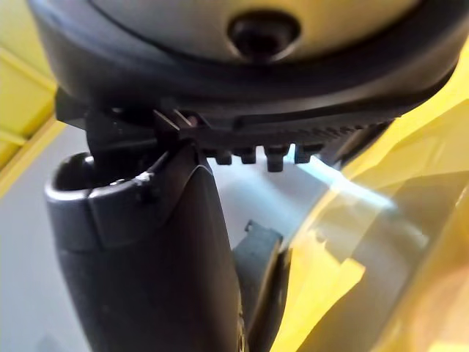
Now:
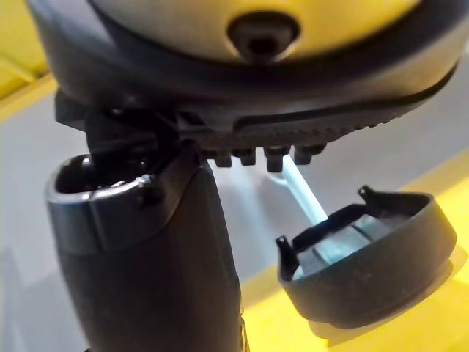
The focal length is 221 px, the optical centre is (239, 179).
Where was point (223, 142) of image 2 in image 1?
on the gripper
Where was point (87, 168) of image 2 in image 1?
on the gripper
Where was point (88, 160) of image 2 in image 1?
on the gripper
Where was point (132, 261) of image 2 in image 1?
on the gripper
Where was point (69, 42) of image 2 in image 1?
on the gripper
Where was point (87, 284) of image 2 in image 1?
on the gripper
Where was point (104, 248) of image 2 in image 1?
on the gripper
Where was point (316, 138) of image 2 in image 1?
on the gripper
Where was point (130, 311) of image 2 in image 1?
on the gripper
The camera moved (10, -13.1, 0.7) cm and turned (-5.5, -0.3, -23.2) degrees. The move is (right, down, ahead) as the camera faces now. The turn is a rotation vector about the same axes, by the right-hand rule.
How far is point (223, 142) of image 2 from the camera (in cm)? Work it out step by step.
Same point in image 1: it moves with the camera, so can't triangulate
Estimated depth ≈ 6.2 cm
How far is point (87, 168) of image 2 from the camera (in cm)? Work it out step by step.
Same point in image 1: it moves with the camera, so can't triangulate
Estimated depth ≈ 5.2 cm
